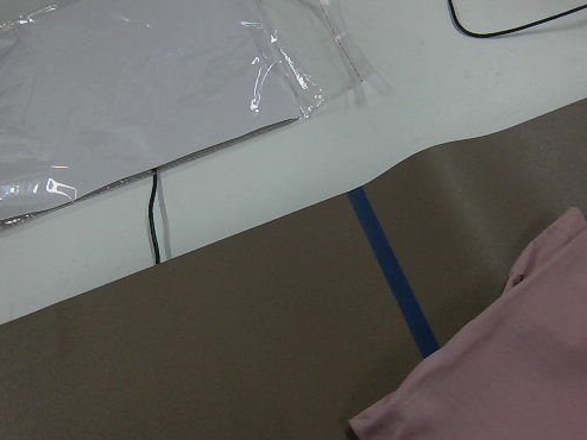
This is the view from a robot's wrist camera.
Is distance camera to the spot at (x=529, y=50) smaller than 37cm? Answer: no
Distance of the spot at (x=137, y=319) from the lens? [cm] Answer: 32.3cm
Taking depth into account, what's the distance between the spot at (x=529, y=50) and the spot at (x=137, y=319)? [cm] Answer: 41.5cm
Give an estimate of the distance between the spot at (x=301, y=299) and the spot at (x=83, y=113). [cm] Answer: 37.0cm
